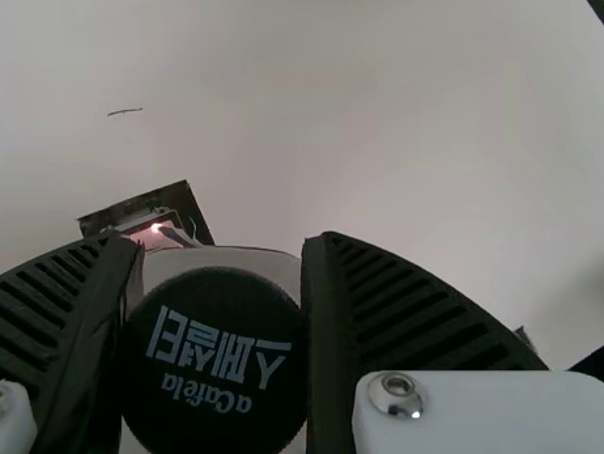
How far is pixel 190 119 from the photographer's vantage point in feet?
1.088

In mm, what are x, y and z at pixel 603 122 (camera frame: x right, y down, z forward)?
(247, -86, 435)

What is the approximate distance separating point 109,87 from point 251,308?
0.269 meters

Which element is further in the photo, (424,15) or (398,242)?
(424,15)

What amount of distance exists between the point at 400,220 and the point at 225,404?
27.9 cm

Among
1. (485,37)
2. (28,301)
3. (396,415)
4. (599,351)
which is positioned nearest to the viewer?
(396,415)

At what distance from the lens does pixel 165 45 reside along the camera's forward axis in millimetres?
337

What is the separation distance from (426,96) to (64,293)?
34.5 cm

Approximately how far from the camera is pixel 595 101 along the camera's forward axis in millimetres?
438

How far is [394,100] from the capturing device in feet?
1.251

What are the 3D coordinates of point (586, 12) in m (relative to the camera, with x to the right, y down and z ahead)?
(0.249, -0.189, 0.459)

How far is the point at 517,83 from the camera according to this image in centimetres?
41.9

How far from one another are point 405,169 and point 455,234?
0.058 meters

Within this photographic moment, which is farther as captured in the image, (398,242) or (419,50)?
(419,50)

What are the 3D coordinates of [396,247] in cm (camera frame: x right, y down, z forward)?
(6.4, 1.4, 35.6)

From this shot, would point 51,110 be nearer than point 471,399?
No

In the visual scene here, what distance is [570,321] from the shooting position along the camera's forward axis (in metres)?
0.383

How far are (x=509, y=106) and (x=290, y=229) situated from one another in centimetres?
21.0

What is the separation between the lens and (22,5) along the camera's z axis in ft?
1.028

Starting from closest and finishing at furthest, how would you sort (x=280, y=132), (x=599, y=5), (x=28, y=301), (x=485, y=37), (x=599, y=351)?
1. (x=28, y=301)
2. (x=280, y=132)
3. (x=599, y=351)
4. (x=485, y=37)
5. (x=599, y=5)

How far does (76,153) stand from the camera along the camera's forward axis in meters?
0.305

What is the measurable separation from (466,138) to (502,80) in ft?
0.216

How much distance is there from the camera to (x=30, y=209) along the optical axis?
29.0cm
